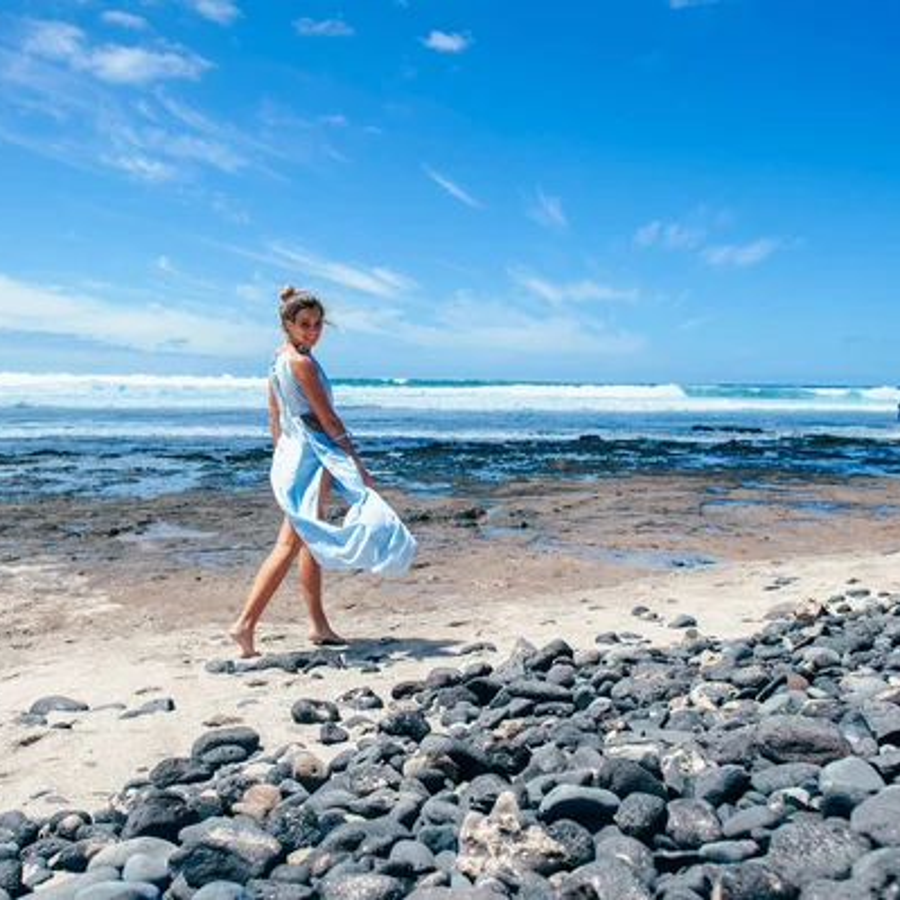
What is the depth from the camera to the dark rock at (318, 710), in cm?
387.3
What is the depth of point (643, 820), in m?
2.479
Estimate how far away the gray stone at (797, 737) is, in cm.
282.0
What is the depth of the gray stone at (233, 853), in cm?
244.9
